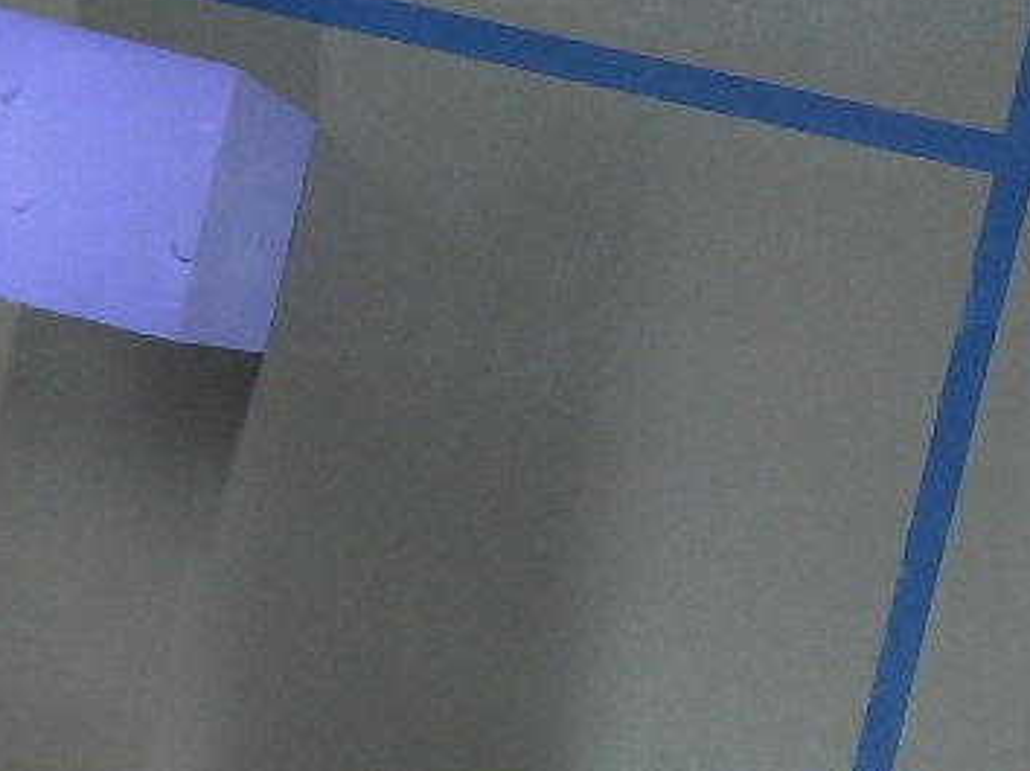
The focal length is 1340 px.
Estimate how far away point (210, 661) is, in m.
0.35
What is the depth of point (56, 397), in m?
0.35
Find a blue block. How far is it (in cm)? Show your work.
Pixel: (117, 178)
Opposite edges: (82, 315), (146, 46)
Size in the image = sqrt((146 - 82)^2 + (315 - 46)^2) = 277 px
Physical size: about 5.9 cm
Distance from the camera = focal length * physical size / size in the image = 1340 * 5.9 / 277 = 28.5 cm
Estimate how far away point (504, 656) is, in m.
0.35
